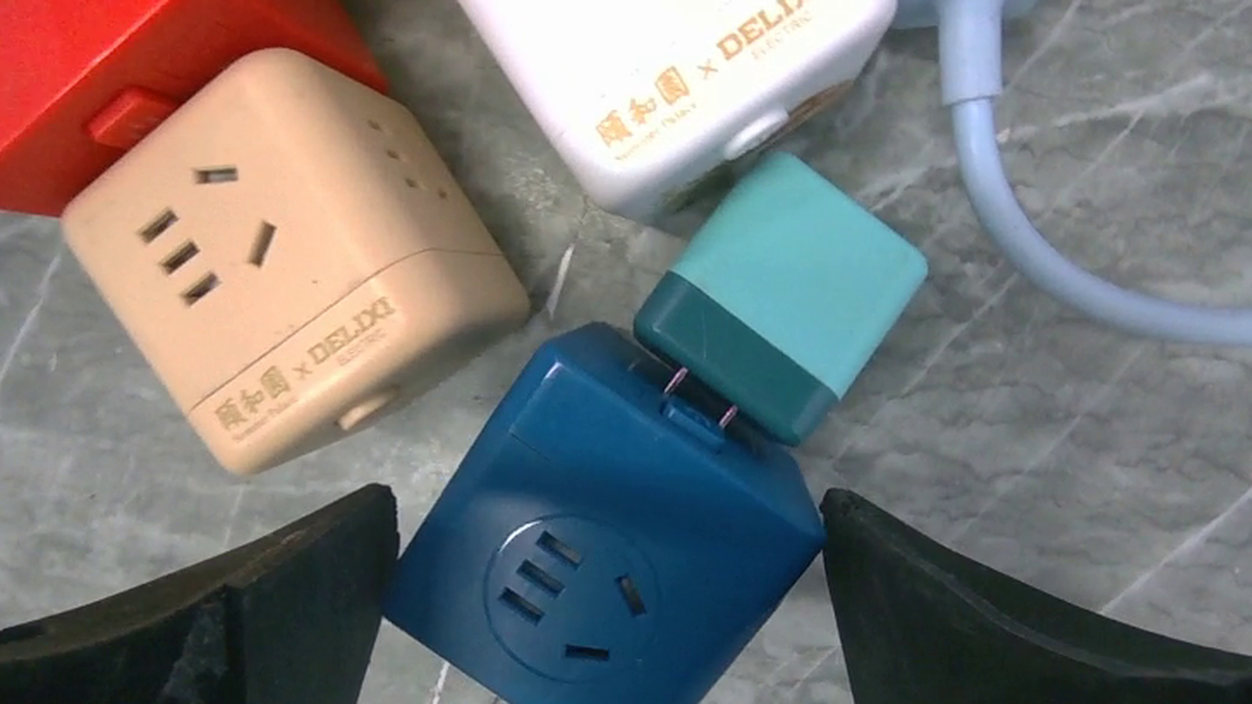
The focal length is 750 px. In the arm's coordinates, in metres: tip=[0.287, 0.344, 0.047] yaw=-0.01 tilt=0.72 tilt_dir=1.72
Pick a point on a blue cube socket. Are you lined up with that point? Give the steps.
Blue cube socket: at (619, 540)
Spot straight below the gripper: (606, 502)
Gap right in the image ≈ 0.007 m
Gap up in the image ≈ 0.001 m
Image right, in the arm's axes = (cos(yaw), sin(yaw)) = (cos(-0.01), sin(-0.01)) = (1.000, -0.010)
Image up, in the arm's axes = (-sin(yaw), cos(yaw)) = (0.010, 1.000)
Move = gap right * image right + gap up * image up = 0.007 * (1.000, -0.010) + 0.001 * (0.010, 1.000) = (0.007, 0.001) m
Target = tip + move = (0.287, 0.344) + (0.007, 0.001) = (0.294, 0.345) m
Distance to move = sqrt(0.007^2 + 0.001^2) = 0.007 m
Lined up (within 0.02 m)? 0.007 < 0.02, so yes
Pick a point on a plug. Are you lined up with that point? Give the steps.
Plug: at (280, 241)
Spot straight below the gripper: (606, 502)
Gap right in the image ≈ -0.051 m
Gap up in the image ≈ 0.050 m
Image right, in the arm's axes = (cos(yaw), sin(yaw)) = (cos(-0.01), sin(-0.01)) = (1.000, -0.010)
Image up, in the arm's axes = (-sin(yaw), cos(yaw)) = (0.010, 1.000)
Move = gap right * image right + gap up * image up = -0.051 * (1.000, -0.010) + 0.050 * (0.010, 1.000) = (-0.050, 0.051) m
Target = tip + move = (0.287, 0.344) + (-0.050, 0.051) = (0.237, 0.395) m
Distance to move = sqrt((-0.050)^2 + 0.051^2) = 0.071 m
Lined up (within 0.02 m)? 0.071 >= 0.02, so no
